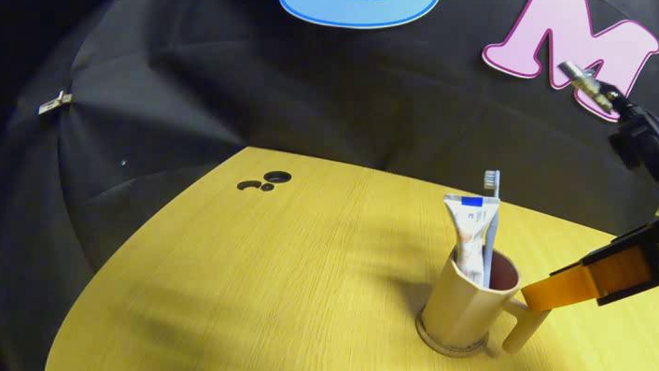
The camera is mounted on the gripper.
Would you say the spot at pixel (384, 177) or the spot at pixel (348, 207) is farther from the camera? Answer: The spot at pixel (384, 177).
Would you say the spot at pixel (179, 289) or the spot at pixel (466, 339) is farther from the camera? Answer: The spot at pixel (179, 289).
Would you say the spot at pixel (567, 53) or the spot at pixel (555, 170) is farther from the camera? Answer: The spot at pixel (555, 170).
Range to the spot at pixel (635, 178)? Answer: 442 mm.
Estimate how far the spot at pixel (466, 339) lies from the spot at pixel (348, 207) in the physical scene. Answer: 308 mm.
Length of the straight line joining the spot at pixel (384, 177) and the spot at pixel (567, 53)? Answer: 474 mm.
